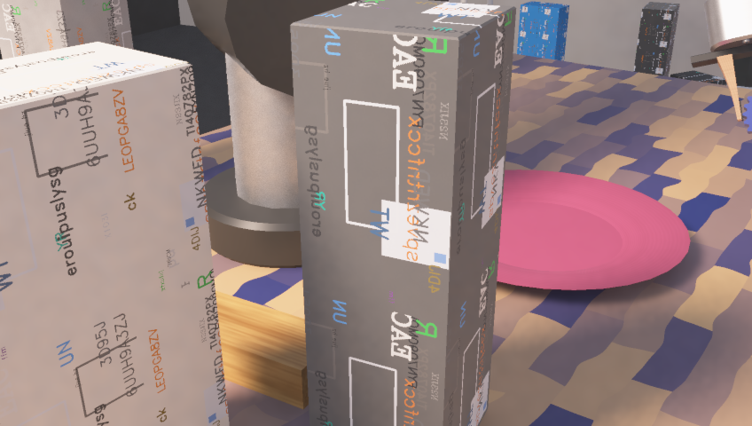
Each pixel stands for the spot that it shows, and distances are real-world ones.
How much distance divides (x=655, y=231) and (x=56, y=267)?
1.456ft

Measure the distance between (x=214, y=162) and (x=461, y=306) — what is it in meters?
0.47

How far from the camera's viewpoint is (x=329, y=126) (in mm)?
294

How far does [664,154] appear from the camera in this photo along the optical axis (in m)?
0.75

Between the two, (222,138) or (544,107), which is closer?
(222,138)

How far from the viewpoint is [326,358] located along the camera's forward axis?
340mm

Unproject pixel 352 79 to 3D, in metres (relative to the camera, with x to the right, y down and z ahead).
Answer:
(-0.009, -0.049, 0.282)

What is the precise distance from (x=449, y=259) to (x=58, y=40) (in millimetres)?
399

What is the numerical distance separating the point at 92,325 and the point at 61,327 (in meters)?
0.01

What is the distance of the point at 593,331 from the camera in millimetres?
469

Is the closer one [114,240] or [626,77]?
[114,240]

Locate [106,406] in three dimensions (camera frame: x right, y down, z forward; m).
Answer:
(-0.103, 0.074, 0.293)

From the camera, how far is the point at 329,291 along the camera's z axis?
32.5cm

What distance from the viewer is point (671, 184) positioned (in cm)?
68.5

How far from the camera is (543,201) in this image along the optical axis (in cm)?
64.0

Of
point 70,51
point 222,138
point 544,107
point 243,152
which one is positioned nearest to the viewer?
point 70,51

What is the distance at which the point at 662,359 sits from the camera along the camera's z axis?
442 millimetres
